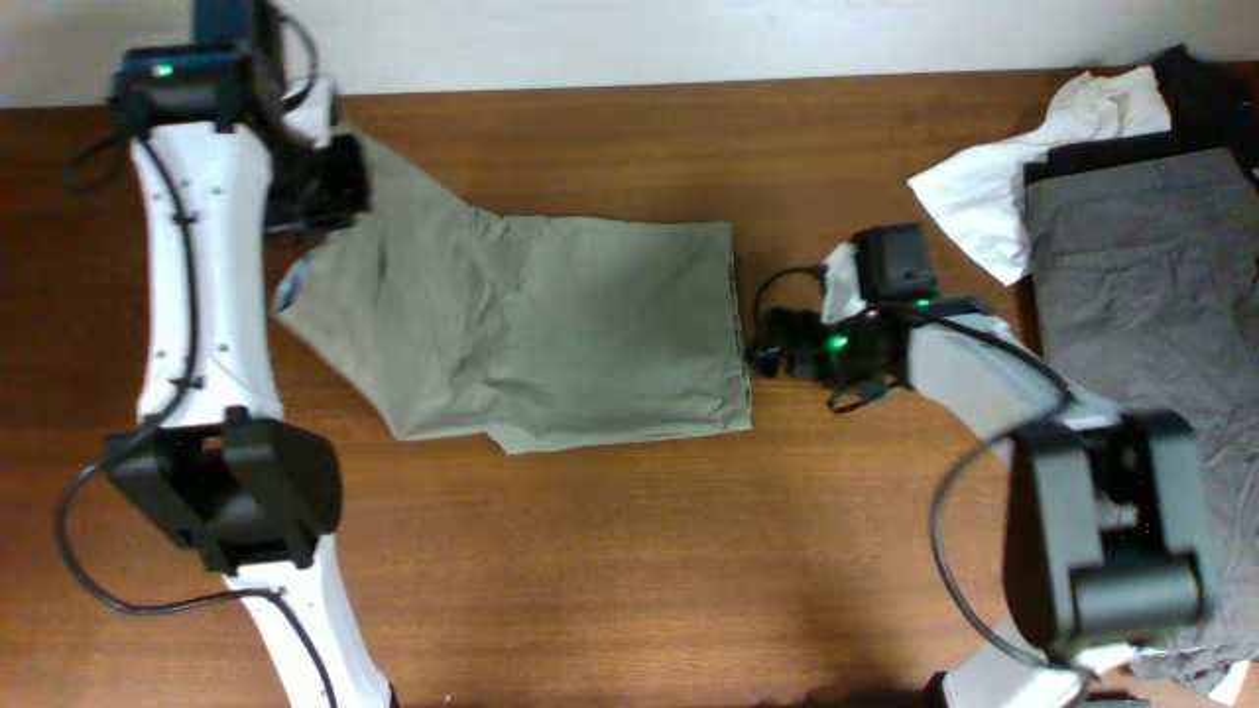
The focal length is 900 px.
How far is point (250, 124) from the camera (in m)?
0.547
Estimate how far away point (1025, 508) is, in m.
0.491
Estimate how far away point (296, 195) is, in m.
0.673
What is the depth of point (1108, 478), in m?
0.517
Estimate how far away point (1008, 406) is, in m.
0.543
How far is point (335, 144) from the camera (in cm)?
71.6
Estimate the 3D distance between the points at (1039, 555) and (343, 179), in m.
0.558
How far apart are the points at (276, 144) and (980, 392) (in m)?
0.501
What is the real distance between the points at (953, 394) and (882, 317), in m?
0.111
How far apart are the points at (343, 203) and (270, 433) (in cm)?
27.6
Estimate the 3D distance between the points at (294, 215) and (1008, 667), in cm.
61.0
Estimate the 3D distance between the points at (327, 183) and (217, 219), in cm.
19.3
